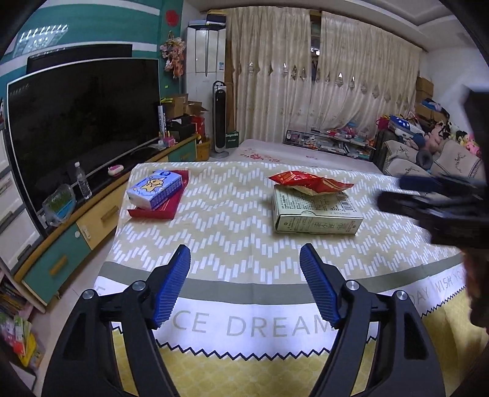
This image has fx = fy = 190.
Please tell me the depth of the red tray as seen from the camera. I need it in mm. Number only. 231
I need the width of the red snack wrapper near [309, 183]. I need it in mm. Number only. 25
I'd like the distance from the camera to the red snack wrapper near [309, 183]. I need it in mm. Number only. 222
